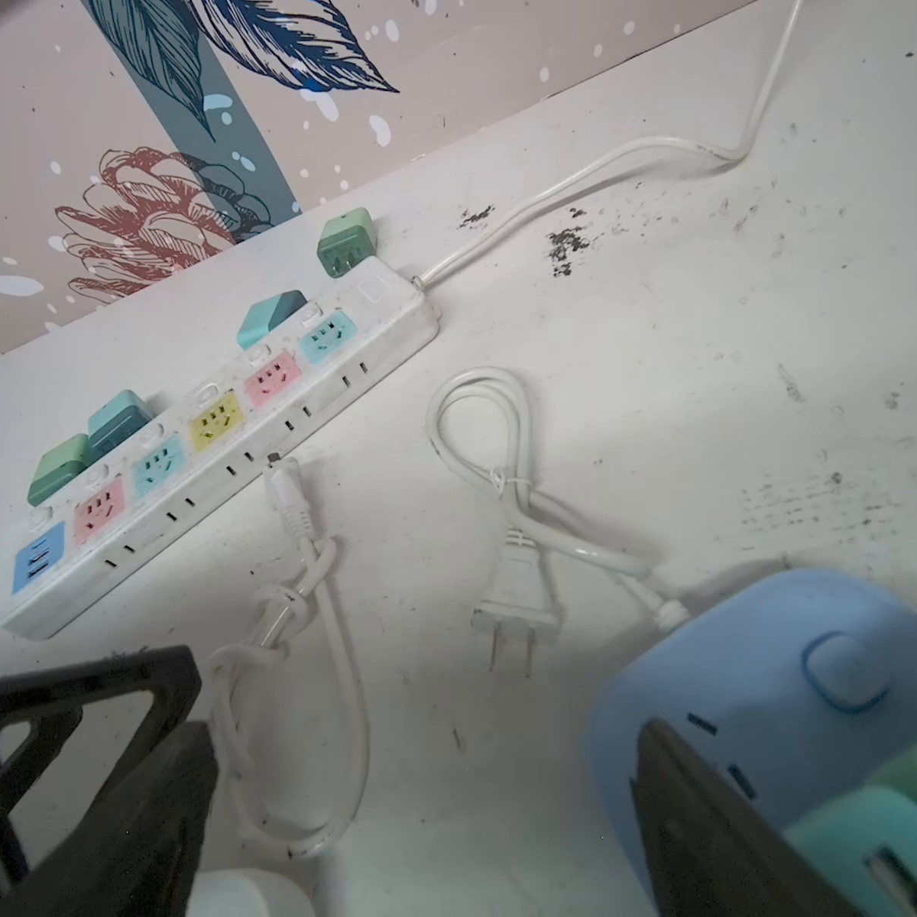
**Question:** Compared with the spot now at the image centre, does the power strip slip out of the picture later or earlier when the camera turns left?
**Answer:** later

**Question:** Of the teal plug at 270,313 or the blue block at 122,415, which one would someone be wrong to call the one on the left in this photo?
**Answer:** the teal plug

**Question:** Sweeping across the picture rightward, which of the blue block at 122,415 or the teal plug gets touched last?
**Answer:** the teal plug

**Question:** Measuring sideways from the power strip, which edge of the frame, right or left, could a ruler reach in the shortest distance?
**Answer:** left

